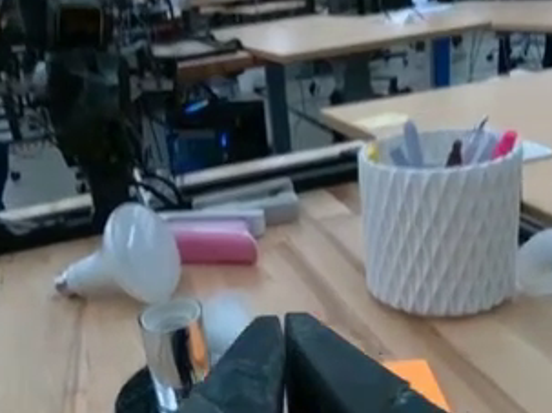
In reality, the white ribbed pen cup near (441, 211) is 112 millimetres wide.
The white ribbed pen cup near (441, 211) appears at a camera distance of 416 millimetres.
